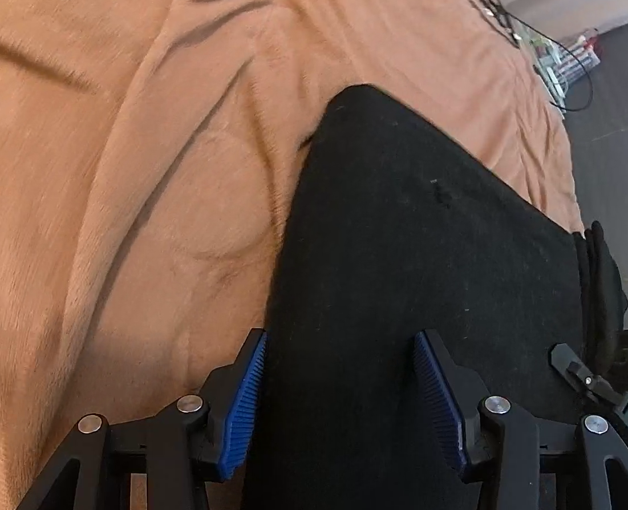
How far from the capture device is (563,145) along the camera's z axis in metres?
0.544

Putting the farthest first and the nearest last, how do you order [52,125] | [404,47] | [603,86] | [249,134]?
[603,86] > [404,47] > [249,134] > [52,125]

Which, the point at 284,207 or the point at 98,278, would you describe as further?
the point at 284,207

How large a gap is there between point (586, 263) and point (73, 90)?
71.4 centimetres

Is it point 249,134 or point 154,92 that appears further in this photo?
point 249,134

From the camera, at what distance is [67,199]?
8.3 centimetres

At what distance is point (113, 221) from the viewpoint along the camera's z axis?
0.094 m

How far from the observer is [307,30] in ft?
0.575

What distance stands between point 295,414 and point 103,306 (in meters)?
0.066

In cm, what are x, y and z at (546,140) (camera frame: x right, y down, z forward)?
(40.0, -19.7, 48.6)

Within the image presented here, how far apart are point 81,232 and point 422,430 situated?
0.134 meters

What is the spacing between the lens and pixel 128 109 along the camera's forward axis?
0.100 m

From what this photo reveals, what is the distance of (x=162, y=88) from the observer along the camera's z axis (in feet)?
0.365

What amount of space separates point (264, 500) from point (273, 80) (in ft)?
0.559

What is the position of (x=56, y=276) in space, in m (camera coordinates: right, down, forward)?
(-0.071, 0.007, 0.078)

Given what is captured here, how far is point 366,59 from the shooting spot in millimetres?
208

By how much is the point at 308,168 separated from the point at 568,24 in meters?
1.877

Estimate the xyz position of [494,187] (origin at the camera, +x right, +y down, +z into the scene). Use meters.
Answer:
(0.110, -0.041, 0.191)

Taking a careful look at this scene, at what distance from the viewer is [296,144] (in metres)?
0.152

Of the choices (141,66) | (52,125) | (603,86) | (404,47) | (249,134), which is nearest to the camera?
(52,125)

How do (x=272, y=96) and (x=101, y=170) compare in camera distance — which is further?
(x=272, y=96)

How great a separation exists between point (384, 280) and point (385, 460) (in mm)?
66

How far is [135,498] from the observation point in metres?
0.080
